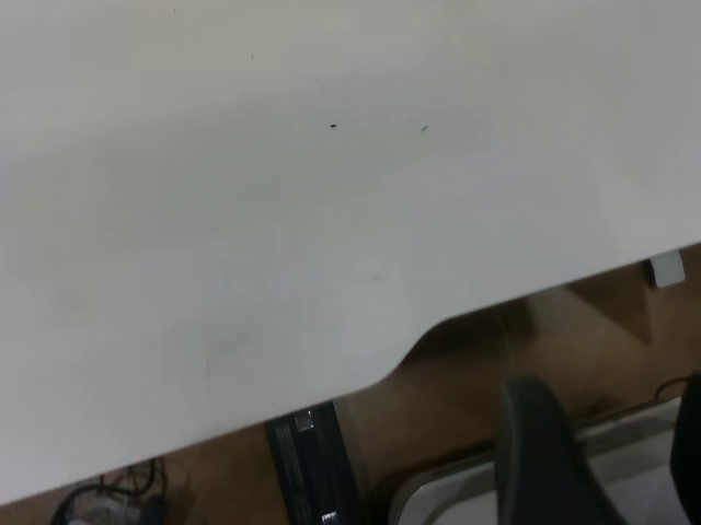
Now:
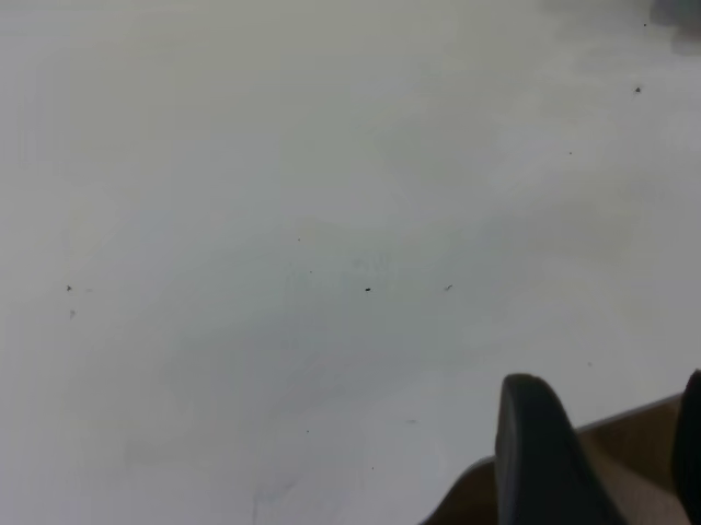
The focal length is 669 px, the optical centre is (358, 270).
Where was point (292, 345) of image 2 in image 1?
[247, 188]
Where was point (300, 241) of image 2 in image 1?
[254, 60]
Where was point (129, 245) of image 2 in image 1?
[43, 53]
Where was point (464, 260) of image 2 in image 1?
[445, 96]
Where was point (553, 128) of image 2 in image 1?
out of view
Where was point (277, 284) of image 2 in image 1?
[227, 114]
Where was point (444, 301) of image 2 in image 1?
[418, 144]
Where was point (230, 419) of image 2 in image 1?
[178, 269]
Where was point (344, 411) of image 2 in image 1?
[305, 265]
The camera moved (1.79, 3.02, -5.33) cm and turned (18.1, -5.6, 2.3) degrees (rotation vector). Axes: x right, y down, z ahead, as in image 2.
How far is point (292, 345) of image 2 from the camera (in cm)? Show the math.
Same point in image 1: (247, 188)
Lens distortion: small
Without the rotation = (247, 188) rotated by (-18.1, 5.6, -2.3) degrees = (314, 404)
Parallax in y = 404 - 345 = 59 px
Pixels from centre = 404 - 270 = 134 px
Depth = (focal length * move down - pixels from centre * move ahead) / parallax = (669 * 3.02 - 134 * (-5.33)) / 59 = (2020.38 - (-714.22)) / 59 = 2734.6 / 59 = 46.3 cm
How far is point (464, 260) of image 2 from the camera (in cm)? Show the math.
Same point in image 1: (445, 96)
Lens distortion: small
Without the rotation = (445, 96) rotated by (-18.1, 5.6, -2.3) degrees = (506, 306)
Parallax in y = 306 - 260 = 46 px
Pixels from centre = 306 - 270 = 36 px
Depth = (focal length * move down - pixels from centre * move ahead) / parallax = (669 * 3.02 - 36 * (-5.33)) / 46 = (2020.38 - (-191.88)) / 46 = 2212.26 / 46 = 48.1 cm
